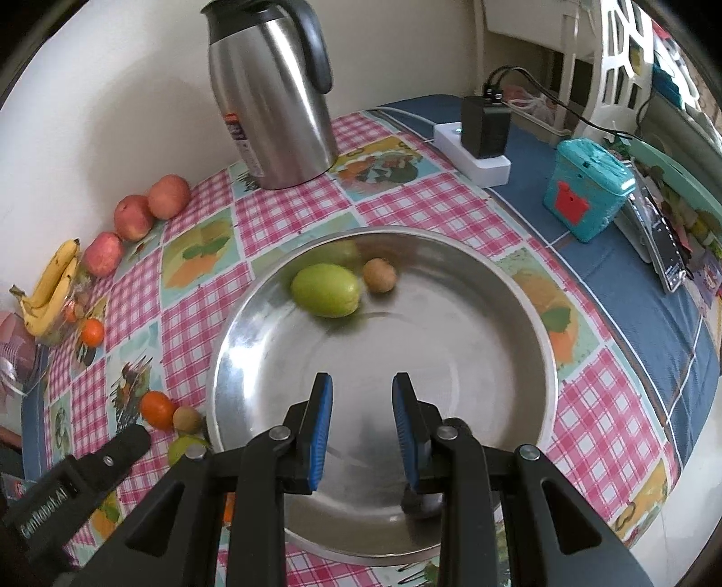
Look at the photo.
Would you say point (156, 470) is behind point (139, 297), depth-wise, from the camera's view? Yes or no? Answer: no
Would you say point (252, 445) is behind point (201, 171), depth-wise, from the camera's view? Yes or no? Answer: no
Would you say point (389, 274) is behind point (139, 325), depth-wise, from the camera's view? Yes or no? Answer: no
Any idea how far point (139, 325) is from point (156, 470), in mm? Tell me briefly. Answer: Roughly 169 mm in a straight line.
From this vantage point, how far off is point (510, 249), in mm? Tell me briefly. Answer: That's 219 mm.
